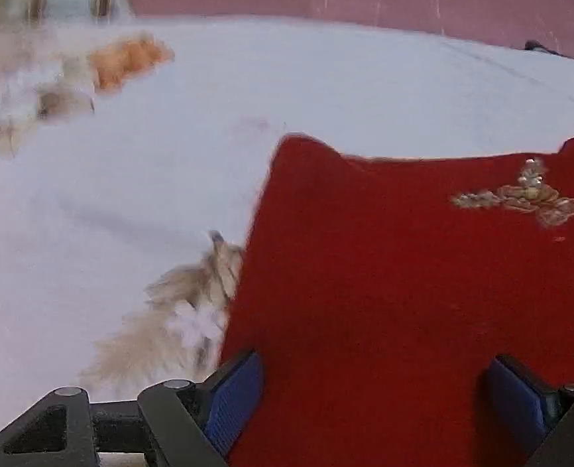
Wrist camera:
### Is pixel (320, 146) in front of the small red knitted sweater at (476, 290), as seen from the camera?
Nope

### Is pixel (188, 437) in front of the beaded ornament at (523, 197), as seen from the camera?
Yep

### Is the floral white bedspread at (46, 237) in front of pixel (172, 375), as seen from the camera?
Nope

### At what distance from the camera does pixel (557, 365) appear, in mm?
133

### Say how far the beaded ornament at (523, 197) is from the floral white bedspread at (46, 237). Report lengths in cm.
21

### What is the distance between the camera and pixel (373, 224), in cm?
18

